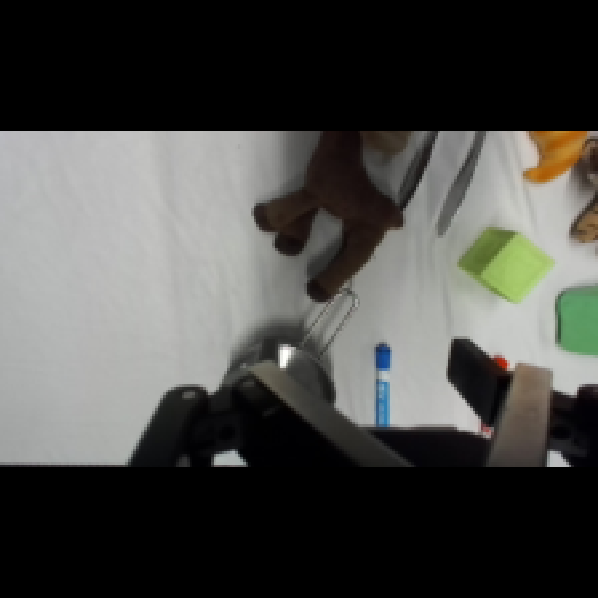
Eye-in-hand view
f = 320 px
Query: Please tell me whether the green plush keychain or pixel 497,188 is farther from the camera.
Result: not in view
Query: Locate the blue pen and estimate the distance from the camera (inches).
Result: 383,383, 16.2 inches
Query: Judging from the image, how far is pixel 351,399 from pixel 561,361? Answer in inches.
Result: 10.9 inches
